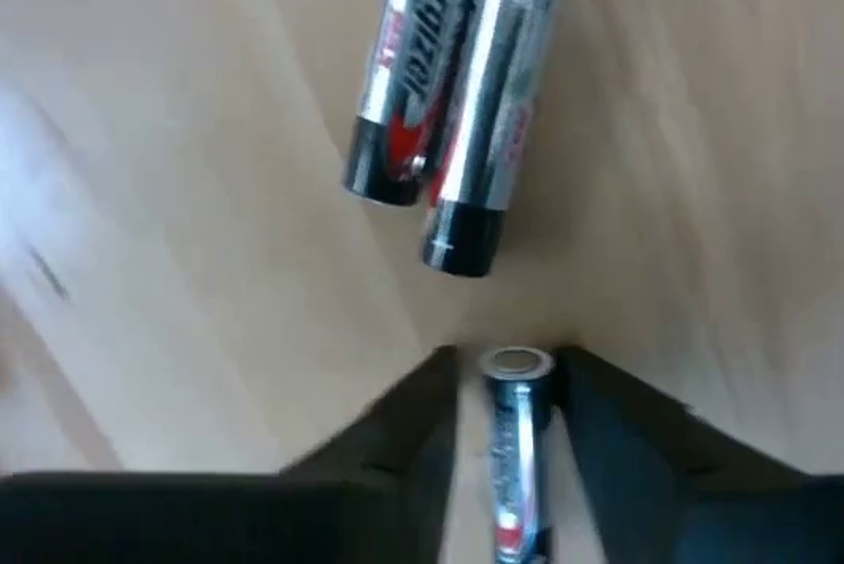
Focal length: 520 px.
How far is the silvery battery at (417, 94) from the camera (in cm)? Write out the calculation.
Actual span ≈ 1.2 cm
Opposite edges: (365, 83), (449, 102)
Apparent span = √((449 − 365)² + (102 − 83)²) = 86 px
Depth = focal length × actual span / apparent span = 520 × 1.2 / 86 = 7.3 cm
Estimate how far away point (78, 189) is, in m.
0.091
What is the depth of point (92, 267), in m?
0.096
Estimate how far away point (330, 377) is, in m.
0.100
